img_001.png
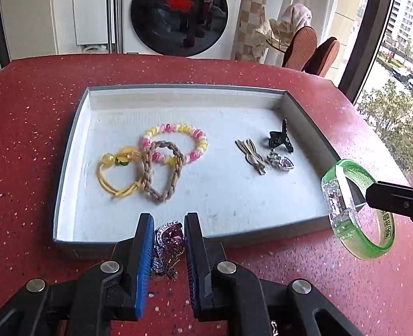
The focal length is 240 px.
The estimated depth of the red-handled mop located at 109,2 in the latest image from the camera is 0.778 m.
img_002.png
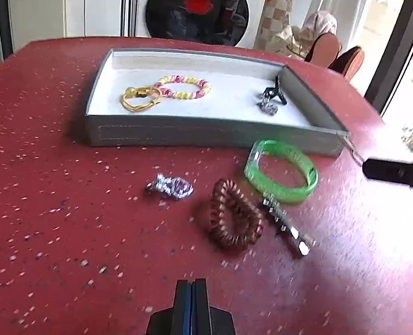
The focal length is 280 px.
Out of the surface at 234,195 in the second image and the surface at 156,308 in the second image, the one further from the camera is the surface at 234,195 in the second image.
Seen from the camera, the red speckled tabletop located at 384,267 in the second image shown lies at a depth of 0.211 m.
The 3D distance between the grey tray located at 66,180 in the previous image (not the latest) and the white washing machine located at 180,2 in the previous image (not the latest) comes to 1.149 m.
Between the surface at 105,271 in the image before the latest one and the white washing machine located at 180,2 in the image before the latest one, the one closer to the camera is the surface at 105,271 in the image before the latest one.
